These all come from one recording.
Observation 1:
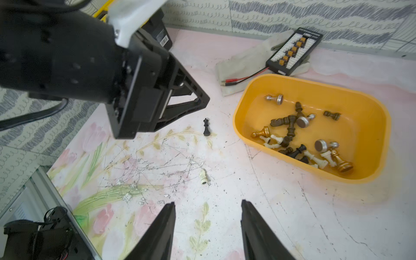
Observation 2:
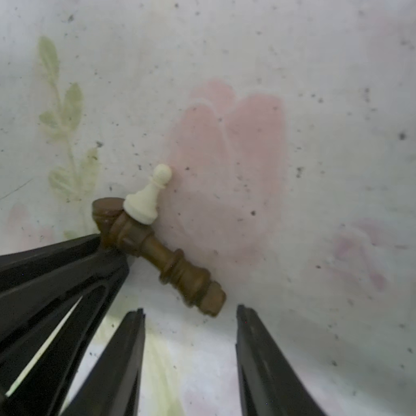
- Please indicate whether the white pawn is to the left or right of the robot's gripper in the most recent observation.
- Left.
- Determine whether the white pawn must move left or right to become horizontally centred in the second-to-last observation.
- Left.
